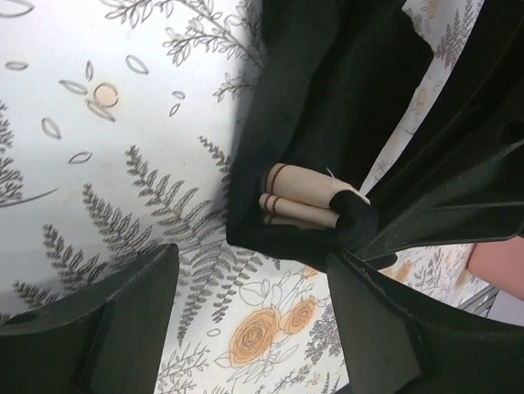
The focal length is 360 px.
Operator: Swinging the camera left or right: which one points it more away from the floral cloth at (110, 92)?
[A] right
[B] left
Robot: [A] right
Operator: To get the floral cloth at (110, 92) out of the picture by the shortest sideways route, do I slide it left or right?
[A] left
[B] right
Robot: [A] left
